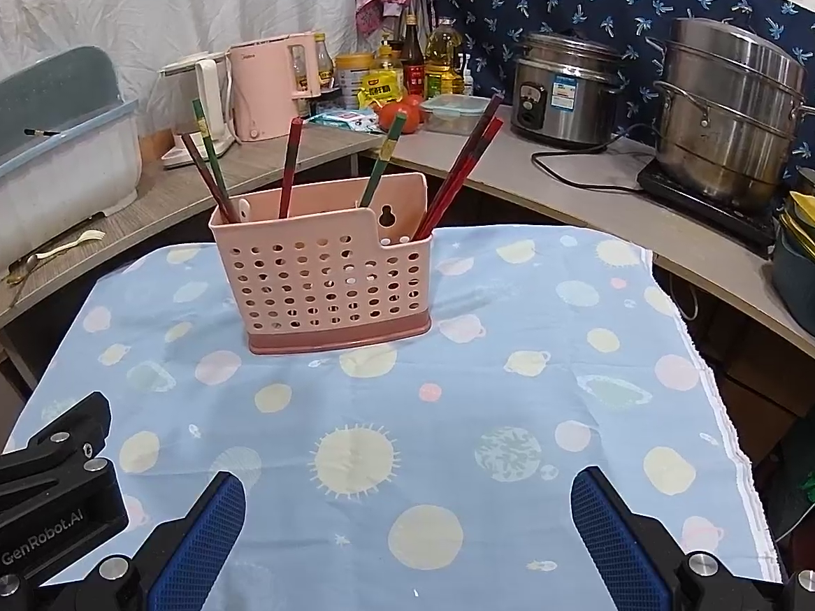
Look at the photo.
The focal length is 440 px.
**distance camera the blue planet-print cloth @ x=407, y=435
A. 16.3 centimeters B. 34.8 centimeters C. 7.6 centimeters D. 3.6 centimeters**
B.

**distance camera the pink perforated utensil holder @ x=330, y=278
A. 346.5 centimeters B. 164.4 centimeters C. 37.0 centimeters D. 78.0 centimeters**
C.

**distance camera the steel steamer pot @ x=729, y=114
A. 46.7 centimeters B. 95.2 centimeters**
A.

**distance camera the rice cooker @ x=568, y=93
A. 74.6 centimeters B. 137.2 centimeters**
A.

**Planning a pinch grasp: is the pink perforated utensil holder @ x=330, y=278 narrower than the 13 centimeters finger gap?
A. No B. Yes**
A.

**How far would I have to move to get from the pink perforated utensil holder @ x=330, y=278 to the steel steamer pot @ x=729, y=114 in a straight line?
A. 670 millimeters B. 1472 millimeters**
A.

